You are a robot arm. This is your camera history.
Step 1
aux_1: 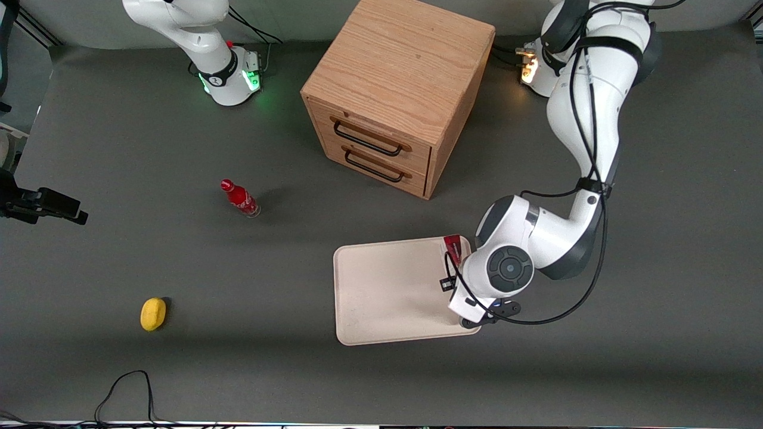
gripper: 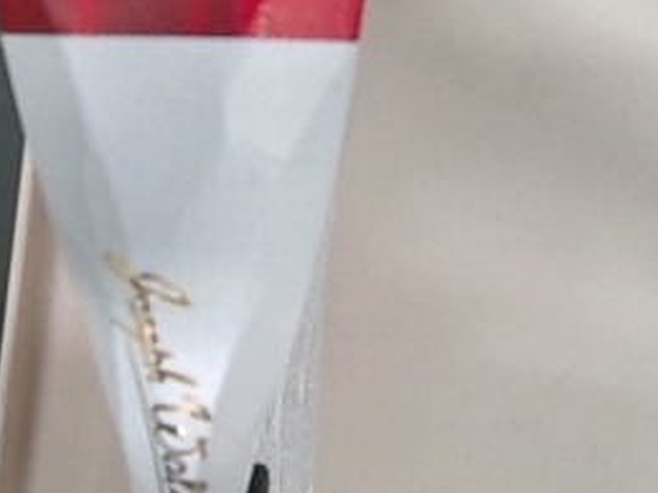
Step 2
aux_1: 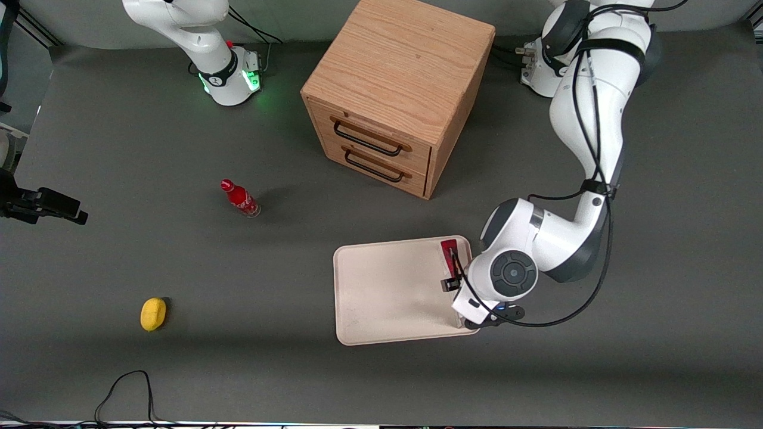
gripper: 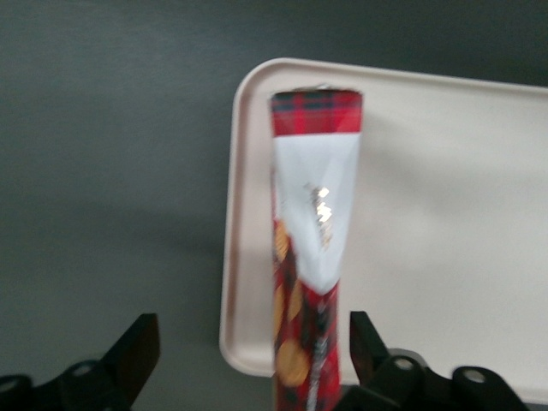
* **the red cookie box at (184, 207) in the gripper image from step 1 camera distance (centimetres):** 11.0
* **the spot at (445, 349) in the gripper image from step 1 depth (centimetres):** 27.3
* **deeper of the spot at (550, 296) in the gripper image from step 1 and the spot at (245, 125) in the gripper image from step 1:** spot at (550, 296) in the gripper image from step 1
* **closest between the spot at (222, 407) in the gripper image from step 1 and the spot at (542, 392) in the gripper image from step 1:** spot at (222, 407) in the gripper image from step 1
